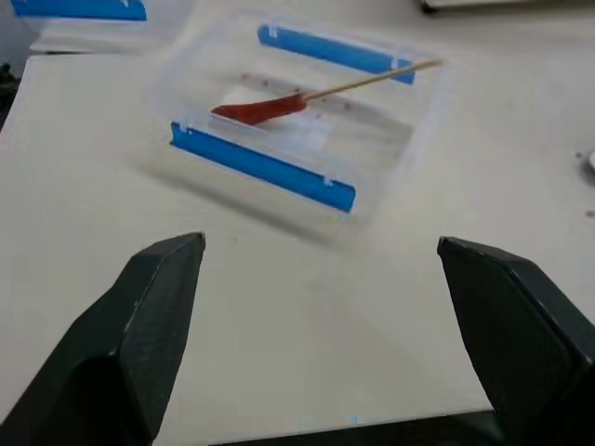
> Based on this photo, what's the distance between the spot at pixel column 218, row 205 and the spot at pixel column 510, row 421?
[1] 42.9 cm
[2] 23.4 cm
2
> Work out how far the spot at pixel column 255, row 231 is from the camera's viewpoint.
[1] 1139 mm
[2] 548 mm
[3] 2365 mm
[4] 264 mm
4
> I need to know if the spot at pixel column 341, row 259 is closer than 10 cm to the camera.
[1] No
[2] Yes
1
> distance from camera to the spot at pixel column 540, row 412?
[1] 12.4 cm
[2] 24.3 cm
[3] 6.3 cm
3
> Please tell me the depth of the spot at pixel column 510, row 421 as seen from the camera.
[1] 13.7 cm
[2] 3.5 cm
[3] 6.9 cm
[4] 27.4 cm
3
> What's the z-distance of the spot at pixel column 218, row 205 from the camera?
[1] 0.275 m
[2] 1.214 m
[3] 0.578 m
1
